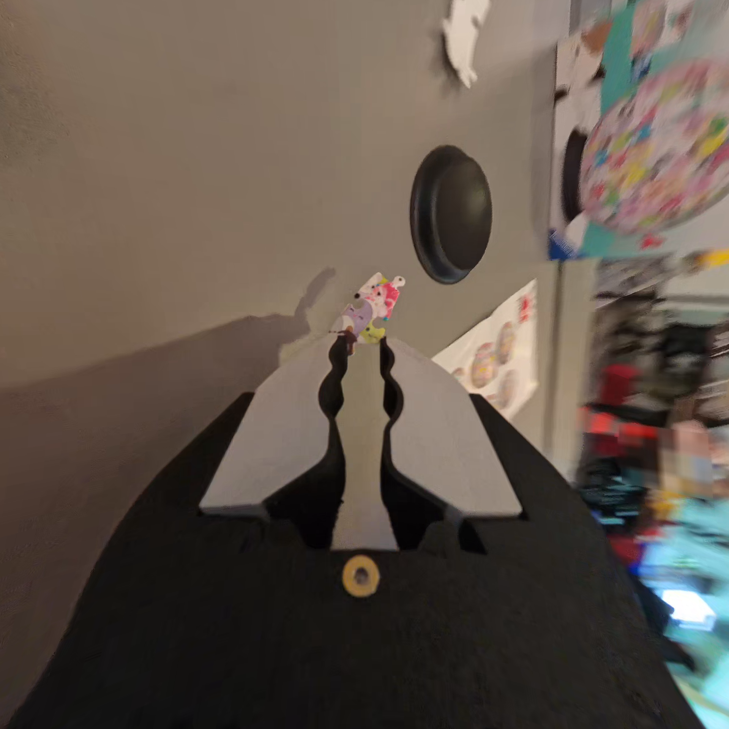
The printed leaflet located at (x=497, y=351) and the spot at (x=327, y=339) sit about 0.243 m from each other.
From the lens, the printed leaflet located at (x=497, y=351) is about 0.312 m away.
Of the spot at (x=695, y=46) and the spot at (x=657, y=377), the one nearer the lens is the spot at (x=695, y=46).
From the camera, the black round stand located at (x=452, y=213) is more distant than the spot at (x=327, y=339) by 0.083 m.
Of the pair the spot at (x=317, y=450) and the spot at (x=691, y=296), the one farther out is the spot at (x=691, y=296).
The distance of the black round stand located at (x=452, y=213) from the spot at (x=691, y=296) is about 4.944 m.
